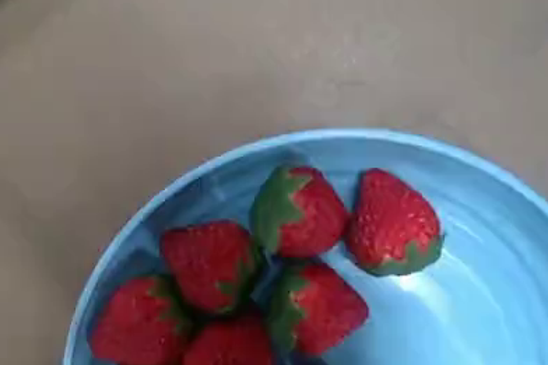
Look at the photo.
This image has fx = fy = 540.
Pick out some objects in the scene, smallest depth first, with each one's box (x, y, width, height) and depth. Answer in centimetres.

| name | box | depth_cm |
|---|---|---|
| red strawberry | [250, 165, 98, 92] | 16.8 |
| red strawberry | [345, 169, 98, 106] | 17.0 |
| red strawberry | [268, 262, 101, 95] | 17.3 |
| red strawberry | [161, 221, 102, 92] | 17.6 |

